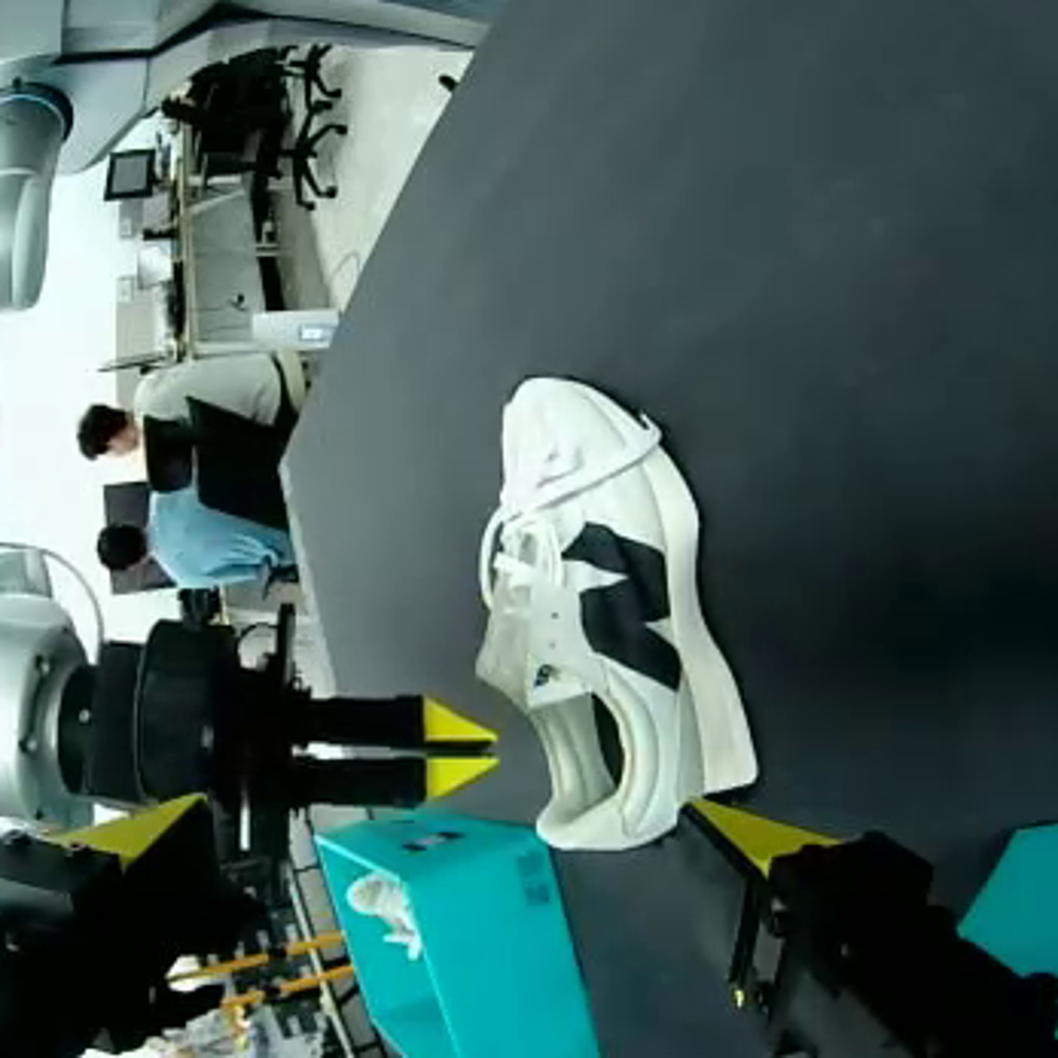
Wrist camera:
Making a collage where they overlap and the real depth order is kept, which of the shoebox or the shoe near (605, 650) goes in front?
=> the shoe
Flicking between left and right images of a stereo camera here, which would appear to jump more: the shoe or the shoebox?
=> the shoe
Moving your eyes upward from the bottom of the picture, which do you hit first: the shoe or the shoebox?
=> the shoebox
